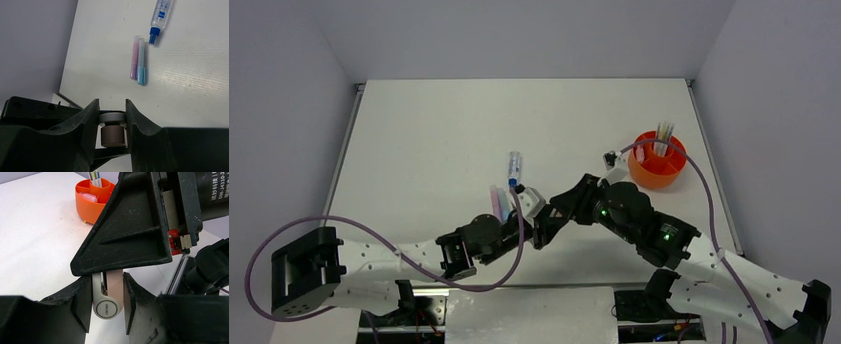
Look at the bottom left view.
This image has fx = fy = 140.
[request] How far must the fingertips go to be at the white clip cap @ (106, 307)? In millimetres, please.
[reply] about 33 mm
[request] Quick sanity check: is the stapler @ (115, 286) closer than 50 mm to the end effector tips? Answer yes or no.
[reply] yes
